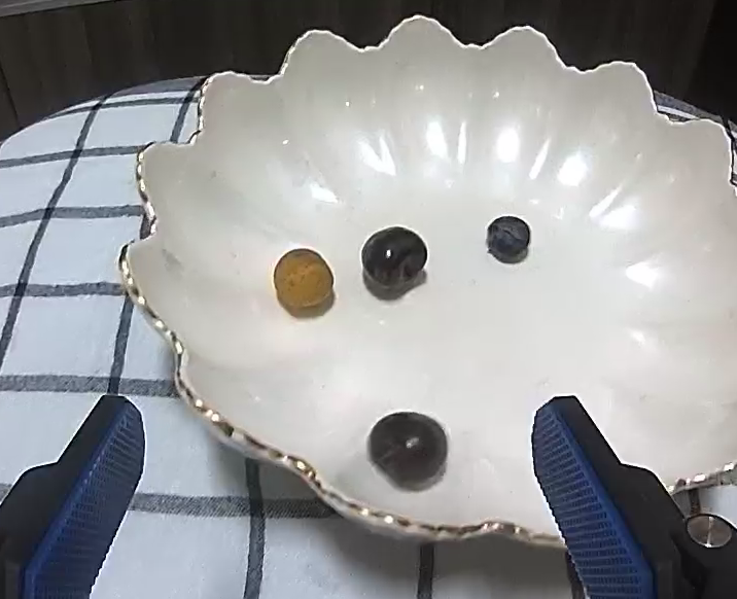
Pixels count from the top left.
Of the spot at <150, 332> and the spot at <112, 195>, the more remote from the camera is the spot at <112, 195>.
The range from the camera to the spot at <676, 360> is 253 millimeters.
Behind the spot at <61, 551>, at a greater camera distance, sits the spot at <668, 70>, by 749 millimeters.
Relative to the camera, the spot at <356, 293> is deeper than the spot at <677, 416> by 58 millimeters.
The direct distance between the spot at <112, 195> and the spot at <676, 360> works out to 295 millimeters.
